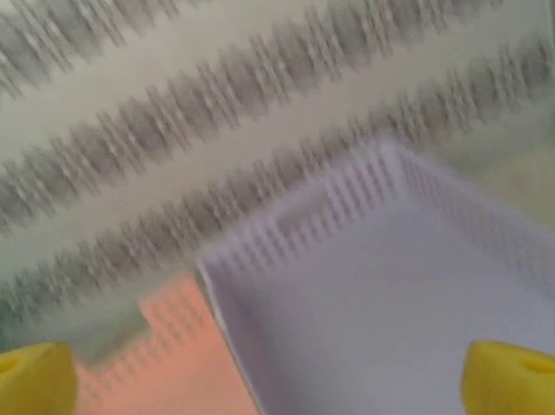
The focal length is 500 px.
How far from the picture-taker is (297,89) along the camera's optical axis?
0.529 m

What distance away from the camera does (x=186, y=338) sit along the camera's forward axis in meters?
0.550

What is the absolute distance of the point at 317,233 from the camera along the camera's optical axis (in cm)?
57.6

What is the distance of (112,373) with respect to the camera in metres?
0.532

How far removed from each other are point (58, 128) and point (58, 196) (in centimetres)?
8.7

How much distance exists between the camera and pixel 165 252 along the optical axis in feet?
2.068

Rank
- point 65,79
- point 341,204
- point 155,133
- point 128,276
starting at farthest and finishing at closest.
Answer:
point 128,276
point 341,204
point 155,133
point 65,79

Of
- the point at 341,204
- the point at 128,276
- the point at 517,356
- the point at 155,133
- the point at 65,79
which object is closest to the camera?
the point at 517,356

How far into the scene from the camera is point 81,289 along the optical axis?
25.32 inches

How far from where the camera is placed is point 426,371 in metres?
0.428

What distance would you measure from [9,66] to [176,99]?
0.163 metres

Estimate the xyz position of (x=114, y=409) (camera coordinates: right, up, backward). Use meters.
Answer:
(-0.172, -0.213, -0.534)

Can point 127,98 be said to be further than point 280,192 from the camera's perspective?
No

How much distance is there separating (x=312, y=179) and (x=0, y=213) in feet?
1.170

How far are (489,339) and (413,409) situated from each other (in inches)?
3.62

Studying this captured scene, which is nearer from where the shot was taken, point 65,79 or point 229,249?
point 65,79

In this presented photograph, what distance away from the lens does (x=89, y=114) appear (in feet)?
1.669

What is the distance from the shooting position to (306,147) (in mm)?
573

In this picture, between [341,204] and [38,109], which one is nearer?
[38,109]

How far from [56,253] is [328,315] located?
1.114 ft

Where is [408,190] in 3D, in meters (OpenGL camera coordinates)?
(0.150, 0.020, -0.576)

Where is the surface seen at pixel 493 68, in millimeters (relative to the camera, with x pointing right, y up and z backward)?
(241, 155, -552)

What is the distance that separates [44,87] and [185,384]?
0.333 m
